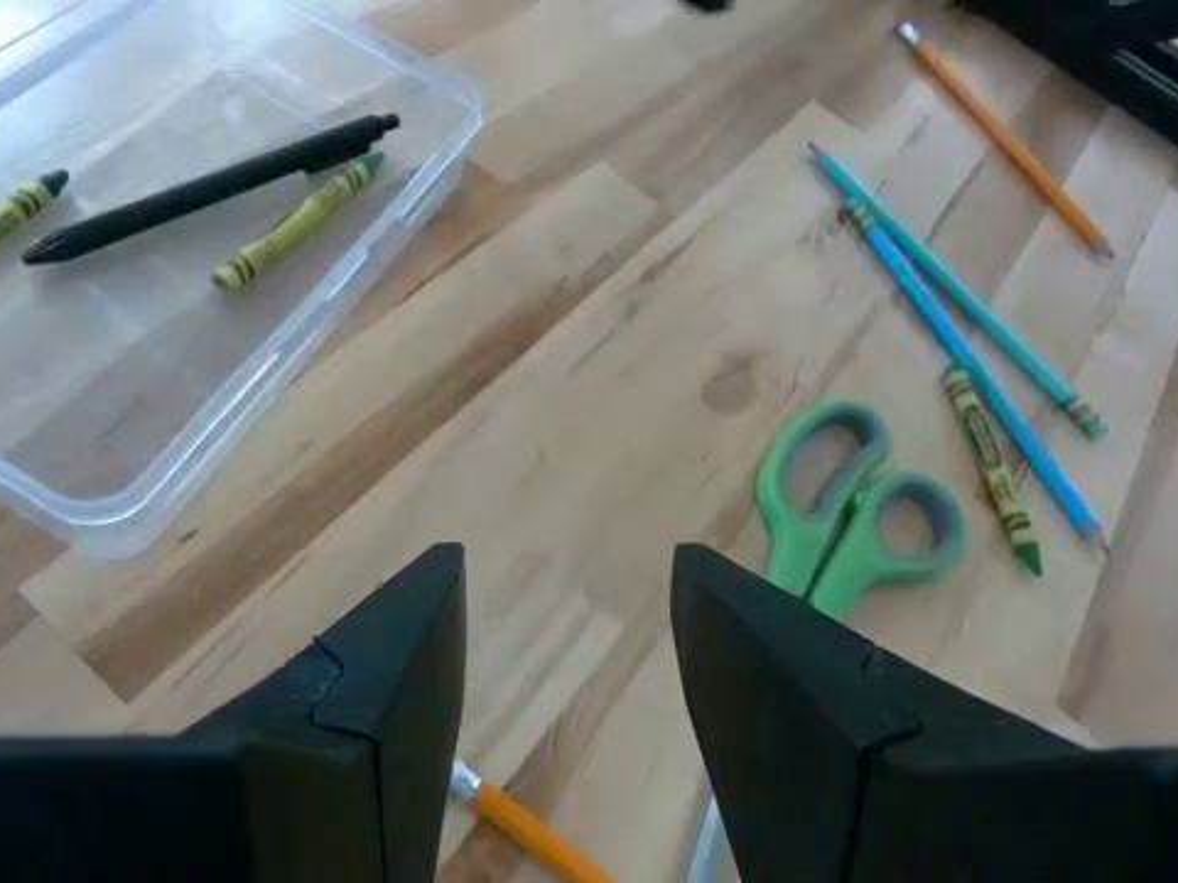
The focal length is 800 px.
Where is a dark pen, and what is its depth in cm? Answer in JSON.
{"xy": [207, 190], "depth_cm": 27.9}
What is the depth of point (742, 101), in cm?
40.3
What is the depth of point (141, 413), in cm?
24.3
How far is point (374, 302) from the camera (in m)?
0.28
